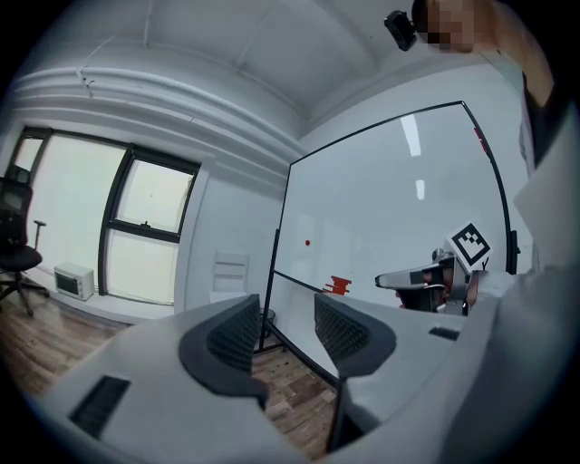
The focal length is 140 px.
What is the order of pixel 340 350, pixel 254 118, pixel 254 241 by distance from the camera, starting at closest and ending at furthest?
1. pixel 340 350
2. pixel 254 118
3. pixel 254 241

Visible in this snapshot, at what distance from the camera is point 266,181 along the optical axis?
167.6cm

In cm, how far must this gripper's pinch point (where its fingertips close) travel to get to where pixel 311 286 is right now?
67.7

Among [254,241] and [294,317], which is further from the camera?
[254,241]

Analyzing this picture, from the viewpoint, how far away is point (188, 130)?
1068 mm

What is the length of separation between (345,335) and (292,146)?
4.999 feet

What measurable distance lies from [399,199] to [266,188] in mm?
1466

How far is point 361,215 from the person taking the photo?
586mm

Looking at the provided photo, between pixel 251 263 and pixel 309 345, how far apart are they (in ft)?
3.358

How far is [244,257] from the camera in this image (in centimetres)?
146.2

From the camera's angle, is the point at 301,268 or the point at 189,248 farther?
the point at 189,248

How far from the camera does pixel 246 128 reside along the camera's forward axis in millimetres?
1100

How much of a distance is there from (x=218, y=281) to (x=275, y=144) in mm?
1543

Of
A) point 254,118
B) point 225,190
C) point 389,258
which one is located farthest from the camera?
point 225,190

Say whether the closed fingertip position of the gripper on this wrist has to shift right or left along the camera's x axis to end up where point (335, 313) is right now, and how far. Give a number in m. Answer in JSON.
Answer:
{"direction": "right", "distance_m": 0.019}

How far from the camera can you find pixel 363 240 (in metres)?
0.555

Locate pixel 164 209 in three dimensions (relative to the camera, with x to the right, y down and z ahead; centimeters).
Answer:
(-136.9, -20.3, 118.7)

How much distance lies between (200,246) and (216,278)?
1.189 feet

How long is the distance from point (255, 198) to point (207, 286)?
3.631ft

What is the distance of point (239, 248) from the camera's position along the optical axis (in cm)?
144.1

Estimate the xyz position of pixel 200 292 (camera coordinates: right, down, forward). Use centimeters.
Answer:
(-89.6, 64.6, 116.9)

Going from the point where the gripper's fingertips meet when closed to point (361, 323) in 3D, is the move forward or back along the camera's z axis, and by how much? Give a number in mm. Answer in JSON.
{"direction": "back", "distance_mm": 60}

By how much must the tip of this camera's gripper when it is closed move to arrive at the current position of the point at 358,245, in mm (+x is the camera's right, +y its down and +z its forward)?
(298, 22, 461)

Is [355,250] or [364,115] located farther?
[364,115]

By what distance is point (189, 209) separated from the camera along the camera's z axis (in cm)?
113.4

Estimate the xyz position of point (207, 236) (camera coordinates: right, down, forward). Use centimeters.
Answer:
(-81.6, 7.8, 125.2)

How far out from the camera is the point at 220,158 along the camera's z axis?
1.328 m
